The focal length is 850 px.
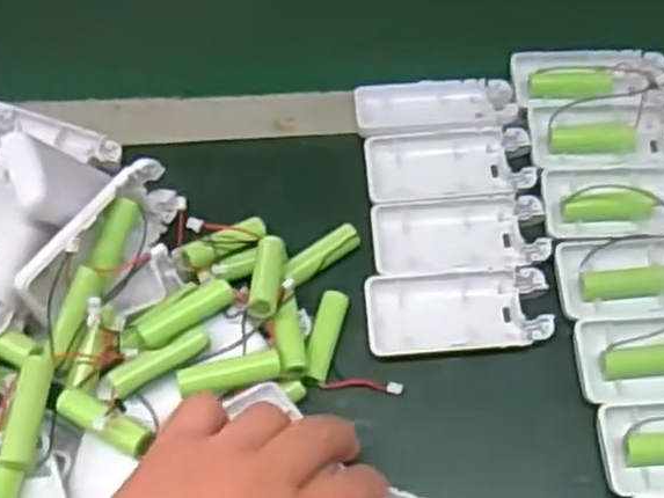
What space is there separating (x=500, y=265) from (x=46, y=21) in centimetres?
44.9

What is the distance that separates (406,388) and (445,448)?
3.6cm

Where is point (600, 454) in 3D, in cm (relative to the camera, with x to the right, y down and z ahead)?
(13.2, 10.1, 41.2)

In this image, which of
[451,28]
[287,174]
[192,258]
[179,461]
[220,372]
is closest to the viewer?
[179,461]

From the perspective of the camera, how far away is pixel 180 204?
1.489 feet

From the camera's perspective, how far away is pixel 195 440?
0.34 metres

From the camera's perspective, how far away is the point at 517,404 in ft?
1.40

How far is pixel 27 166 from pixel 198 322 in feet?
0.36

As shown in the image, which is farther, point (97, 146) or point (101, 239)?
point (97, 146)

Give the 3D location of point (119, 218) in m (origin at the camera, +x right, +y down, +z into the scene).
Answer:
(-0.105, -0.015, 0.421)

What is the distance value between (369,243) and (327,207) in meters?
0.04

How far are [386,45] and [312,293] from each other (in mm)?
296

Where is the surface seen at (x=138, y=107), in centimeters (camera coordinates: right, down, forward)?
(-12.1, -8.9, 53.2)

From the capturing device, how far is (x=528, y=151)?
19.29 inches

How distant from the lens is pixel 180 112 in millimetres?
530

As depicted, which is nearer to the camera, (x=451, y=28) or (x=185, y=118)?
(x=185, y=118)

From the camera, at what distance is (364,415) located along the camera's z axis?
42.9cm

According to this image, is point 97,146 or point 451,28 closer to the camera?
point 97,146

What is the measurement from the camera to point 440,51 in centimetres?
66.4

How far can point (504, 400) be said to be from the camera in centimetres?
42.9

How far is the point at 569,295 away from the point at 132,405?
229 millimetres

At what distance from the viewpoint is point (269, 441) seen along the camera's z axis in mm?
346

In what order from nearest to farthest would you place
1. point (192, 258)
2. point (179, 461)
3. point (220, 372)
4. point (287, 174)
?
point (179, 461), point (220, 372), point (192, 258), point (287, 174)
